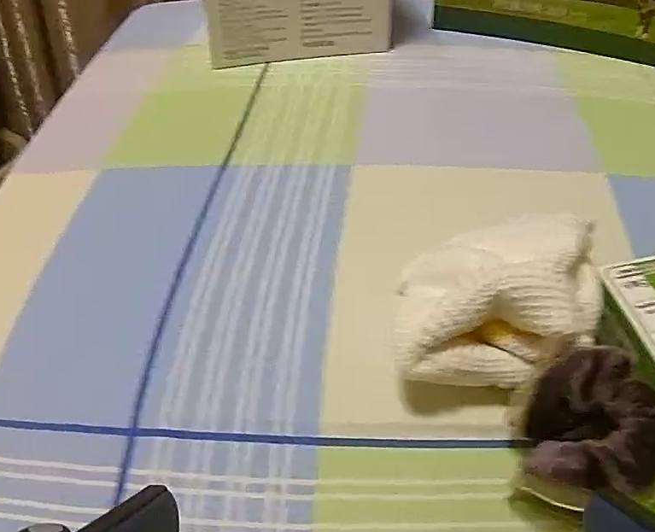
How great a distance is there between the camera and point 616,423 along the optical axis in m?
0.184

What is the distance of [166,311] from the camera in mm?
273

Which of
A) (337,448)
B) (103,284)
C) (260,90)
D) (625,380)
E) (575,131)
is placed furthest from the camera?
(260,90)

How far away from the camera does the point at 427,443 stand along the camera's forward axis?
0.726 ft

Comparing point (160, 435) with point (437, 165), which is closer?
point (160, 435)

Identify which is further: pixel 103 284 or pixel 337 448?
pixel 103 284

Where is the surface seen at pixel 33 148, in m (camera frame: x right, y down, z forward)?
(-0.191, -0.080, 0.381)

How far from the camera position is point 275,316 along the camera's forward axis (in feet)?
0.883

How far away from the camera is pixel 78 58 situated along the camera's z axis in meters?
1.359

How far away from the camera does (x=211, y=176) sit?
1.130 ft

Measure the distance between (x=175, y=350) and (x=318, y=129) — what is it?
0.574 ft

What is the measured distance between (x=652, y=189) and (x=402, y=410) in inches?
8.28

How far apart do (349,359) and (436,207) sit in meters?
0.106

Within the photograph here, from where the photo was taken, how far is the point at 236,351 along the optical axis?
25.6 centimetres

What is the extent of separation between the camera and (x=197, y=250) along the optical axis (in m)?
0.301

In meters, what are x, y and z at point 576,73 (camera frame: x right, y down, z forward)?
(0.180, -0.147, 0.432)

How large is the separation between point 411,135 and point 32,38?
125.7cm

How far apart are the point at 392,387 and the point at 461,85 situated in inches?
9.91

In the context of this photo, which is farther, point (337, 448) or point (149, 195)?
point (149, 195)

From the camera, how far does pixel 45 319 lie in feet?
0.898

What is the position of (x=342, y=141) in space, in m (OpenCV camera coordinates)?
(0.008, -0.072, 0.366)

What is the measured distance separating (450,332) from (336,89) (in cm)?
25.0

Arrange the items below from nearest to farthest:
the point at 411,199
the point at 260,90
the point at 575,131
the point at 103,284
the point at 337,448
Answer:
1. the point at 337,448
2. the point at 103,284
3. the point at 411,199
4. the point at 575,131
5. the point at 260,90
